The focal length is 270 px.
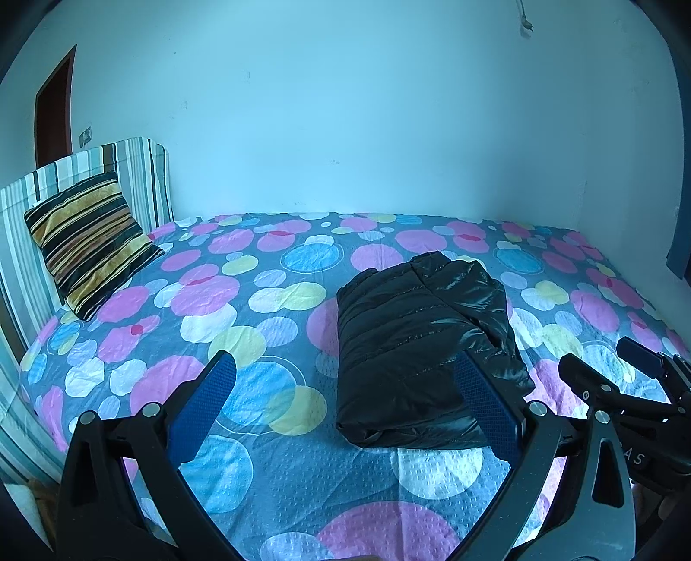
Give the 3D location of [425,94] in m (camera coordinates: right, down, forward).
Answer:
(0.275, -0.636, 0.732)

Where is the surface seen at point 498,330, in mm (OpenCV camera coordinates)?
(173, 60, 264)

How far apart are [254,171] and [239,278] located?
541 mm

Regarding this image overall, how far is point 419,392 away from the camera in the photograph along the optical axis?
0.210 meters

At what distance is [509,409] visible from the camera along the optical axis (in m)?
0.067

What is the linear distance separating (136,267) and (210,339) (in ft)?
1.638

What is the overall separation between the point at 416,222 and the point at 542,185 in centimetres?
59.3

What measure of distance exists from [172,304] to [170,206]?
2.492ft

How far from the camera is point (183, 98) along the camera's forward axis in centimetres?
76.6

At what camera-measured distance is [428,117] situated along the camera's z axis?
773 mm

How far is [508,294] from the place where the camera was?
514mm

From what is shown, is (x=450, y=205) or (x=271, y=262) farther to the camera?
(x=450, y=205)

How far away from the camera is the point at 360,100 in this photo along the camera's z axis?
2.529 feet

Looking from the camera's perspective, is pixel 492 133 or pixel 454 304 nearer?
pixel 454 304

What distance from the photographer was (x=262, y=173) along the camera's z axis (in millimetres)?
932

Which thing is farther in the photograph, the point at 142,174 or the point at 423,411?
the point at 142,174

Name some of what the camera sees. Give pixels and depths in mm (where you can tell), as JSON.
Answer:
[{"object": "striped headboard", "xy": [138, 172], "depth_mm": 753}, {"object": "bed", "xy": [268, 470], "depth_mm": 223}, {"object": "dark door", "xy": [52, 108]}, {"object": "striped cushion", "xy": [87, 241]}, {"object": "shiny black puffer jacket", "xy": [421, 350], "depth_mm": 240}]

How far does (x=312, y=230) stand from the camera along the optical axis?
0.826 meters
